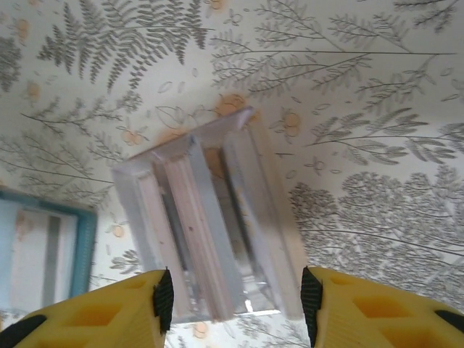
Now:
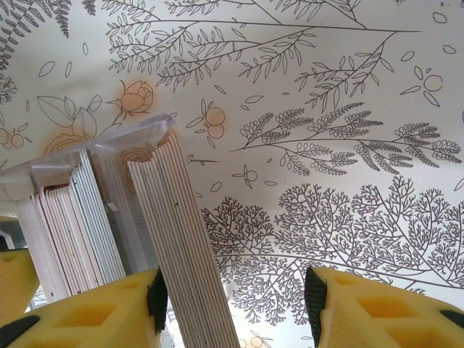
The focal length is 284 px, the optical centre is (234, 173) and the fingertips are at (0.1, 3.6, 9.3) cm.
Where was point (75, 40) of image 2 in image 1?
[188, 67]
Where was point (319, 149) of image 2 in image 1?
[375, 144]
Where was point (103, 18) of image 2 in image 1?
[209, 51]
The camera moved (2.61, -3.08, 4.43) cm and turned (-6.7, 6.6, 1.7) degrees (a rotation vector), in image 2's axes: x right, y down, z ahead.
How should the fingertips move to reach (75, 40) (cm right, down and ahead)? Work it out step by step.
In image 1: (188, 67)
Lens distortion: small
Without the rotation = (188, 67) rotated by (6.7, -6.6, -1.7) degrees = (146, 26)
Shift in x = 146 - 75 = 71 px
Pixels from centre = 146 - 234 = -88 px
Depth = (focal length * move right - pixels from centre * move ahead) / shift = (284 * 2.61 - (-88) * 4.43) / 71 = (741.24 - (-389.84)) / 71 = 1131.08 / 71 = 15.9 cm
Right of the camera = (x - centre x) * depth / focal length = (75 - 234) * 15.9 / 284 = -8.9 cm
Down from the camera = (y - centre y) * depth / focal length = (40 - 173) * 15.9 / 284 = -7.4 cm
Offset = (right, down, depth) - fingertips = (-8.9, -7.4, 15.9) - (0.1, 3.6, 9.3) = (-9.0, -11.0, 6.6) cm
Between the fingers? no
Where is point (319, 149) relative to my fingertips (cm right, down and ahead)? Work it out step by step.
In image 1: (375, 144)
Lens distortion: small
Without the rotation = (375, 144) rotated by (6.7, -6.6, -1.7) degrees = (337, 108)
Shift in y = 108 - 149 = -41 px
Pixels from centre = 108 - 173 = -65 px
Depth = (focal length * move down - pixels from centre * move ahead) / shift = (284 * (-3.08) - (-65) * 4.43) / (-41) = (-874.72 - (-287.95)) / (-41) = -586.77 / (-41) = 14.3 cm
Right of the camera = (x - centre x) * depth / focal length = (319 - 234) * 14.3 / 284 = 4.3 cm
Down from the camera = (y - centre y) * depth / focal length = (149 - 173) * 14.3 / 284 = -1.2 cm
Offset = (right, down, depth) - fingertips = (4.3, -1.2, 14.3) - (0.1, 3.6, 9.3) = (4.2, -4.8, 5.0) cm
Between the fingers? no
